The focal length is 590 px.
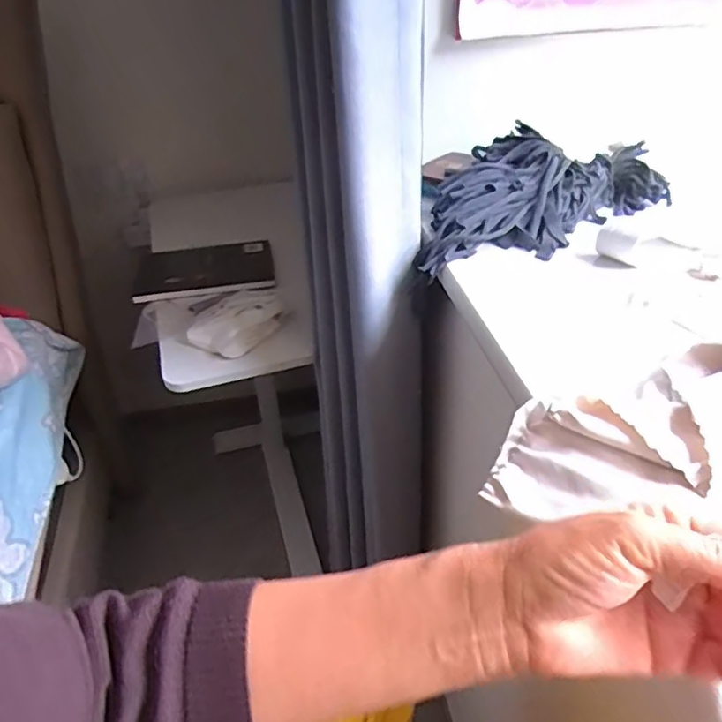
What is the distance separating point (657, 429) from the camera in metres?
0.423

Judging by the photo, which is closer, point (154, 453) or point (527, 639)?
point (527, 639)

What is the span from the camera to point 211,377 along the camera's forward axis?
2.797ft

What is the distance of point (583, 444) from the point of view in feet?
1.430

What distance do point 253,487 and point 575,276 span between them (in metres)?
1.287

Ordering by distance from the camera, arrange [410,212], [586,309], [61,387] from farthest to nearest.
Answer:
[61,387], [410,212], [586,309]

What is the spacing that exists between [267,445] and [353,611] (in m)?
1.486

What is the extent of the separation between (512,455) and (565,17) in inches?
26.74

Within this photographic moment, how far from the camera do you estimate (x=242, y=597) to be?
0.306m

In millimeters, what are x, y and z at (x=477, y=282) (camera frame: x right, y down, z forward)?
(129, -88, 654)

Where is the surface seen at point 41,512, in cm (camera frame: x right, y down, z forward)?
(-53.3, 25.3, 98.3)

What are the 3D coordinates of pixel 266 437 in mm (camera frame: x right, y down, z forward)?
(-279, 225, 1732)

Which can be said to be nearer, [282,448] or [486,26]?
[486,26]

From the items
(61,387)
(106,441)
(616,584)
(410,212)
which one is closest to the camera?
(616,584)

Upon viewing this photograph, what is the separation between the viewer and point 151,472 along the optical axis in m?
1.685

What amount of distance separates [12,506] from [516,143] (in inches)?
37.00

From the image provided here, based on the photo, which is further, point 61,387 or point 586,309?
point 61,387

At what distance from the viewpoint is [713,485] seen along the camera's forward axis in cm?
38.8

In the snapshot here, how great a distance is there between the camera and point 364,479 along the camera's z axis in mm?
922

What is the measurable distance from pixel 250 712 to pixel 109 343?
148.1 centimetres

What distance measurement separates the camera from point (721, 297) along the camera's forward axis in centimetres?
60.9

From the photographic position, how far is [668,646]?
0.273 metres

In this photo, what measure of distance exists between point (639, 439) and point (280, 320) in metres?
0.607
